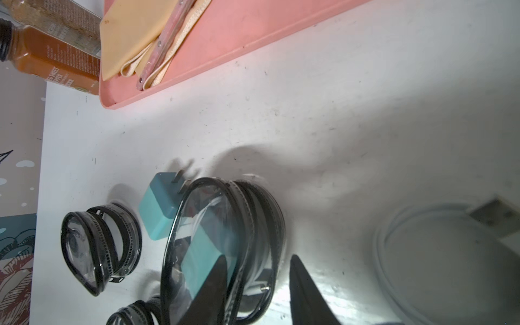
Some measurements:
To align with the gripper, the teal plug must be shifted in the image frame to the right.
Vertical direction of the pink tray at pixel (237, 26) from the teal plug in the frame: up
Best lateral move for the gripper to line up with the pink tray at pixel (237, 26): left.
